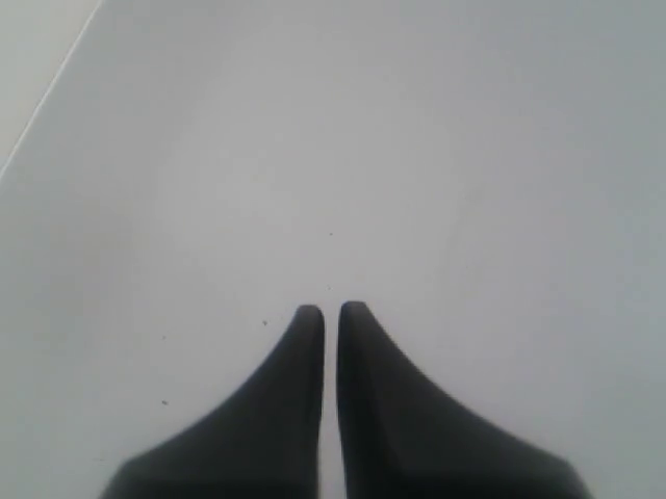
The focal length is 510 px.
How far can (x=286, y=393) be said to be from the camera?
0.076m

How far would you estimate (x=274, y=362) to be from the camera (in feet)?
0.286

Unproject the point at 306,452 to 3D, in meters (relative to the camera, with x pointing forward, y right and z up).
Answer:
(0.058, -0.003, -0.026)

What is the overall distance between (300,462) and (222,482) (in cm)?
1.1

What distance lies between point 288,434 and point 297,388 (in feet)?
0.047

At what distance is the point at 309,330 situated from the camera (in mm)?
103

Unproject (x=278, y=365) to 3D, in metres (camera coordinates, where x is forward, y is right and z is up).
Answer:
(0.086, -0.009, -0.023)

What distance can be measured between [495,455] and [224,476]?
29mm

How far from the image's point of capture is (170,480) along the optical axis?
0.050 meters

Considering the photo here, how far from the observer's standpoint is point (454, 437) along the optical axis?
63 mm

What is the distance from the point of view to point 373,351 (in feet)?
0.297

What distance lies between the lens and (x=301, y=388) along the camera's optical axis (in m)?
0.079

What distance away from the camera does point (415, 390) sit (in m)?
0.078

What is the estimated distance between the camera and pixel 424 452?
0.058 meters

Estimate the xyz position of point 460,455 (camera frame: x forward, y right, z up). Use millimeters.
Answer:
(57, 14, -25)
